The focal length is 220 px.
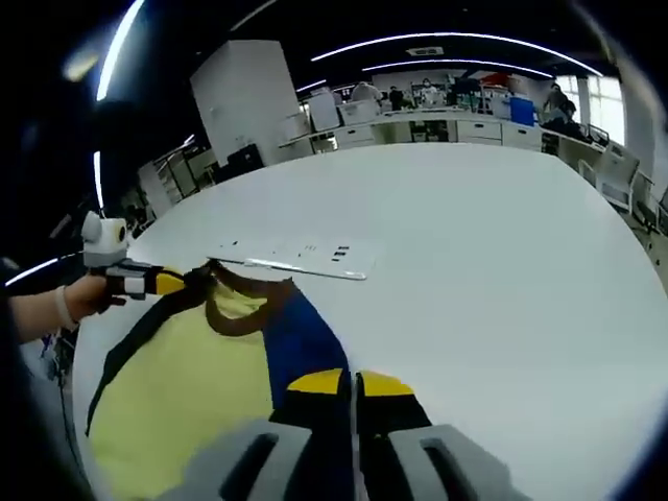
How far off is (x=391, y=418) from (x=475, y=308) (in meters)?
0.11

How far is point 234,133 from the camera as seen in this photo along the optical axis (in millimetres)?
2020

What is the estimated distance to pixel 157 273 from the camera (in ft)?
0.67

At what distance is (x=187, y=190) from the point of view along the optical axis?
4228mm

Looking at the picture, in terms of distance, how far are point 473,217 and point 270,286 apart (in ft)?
0.79

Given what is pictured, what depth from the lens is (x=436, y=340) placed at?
132 millimetres

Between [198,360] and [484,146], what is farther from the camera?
[484,146]

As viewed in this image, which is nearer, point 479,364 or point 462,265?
point 479,364

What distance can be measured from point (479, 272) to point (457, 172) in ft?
0.89

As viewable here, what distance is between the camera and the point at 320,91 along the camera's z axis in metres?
1.63

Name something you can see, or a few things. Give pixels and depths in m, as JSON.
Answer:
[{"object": "blue shoulder", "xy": [297, 339], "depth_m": 0.146}, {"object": "white board", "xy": [297, 258], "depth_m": 0.247}, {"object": "collar", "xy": [239, 313], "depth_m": 0.191}, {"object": "wide white table", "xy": [501, 261], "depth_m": 0.166}]

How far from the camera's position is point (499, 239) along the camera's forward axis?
0.616 ft

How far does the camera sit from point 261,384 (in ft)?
0.43

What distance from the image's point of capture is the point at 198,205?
781mm

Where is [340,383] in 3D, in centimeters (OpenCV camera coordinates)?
(-0.3, 5.2, 8.9)

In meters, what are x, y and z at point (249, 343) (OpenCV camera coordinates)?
(-0.079, 0.063, 0.161)

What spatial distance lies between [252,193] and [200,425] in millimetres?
593

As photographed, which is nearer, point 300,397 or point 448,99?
point 300,397
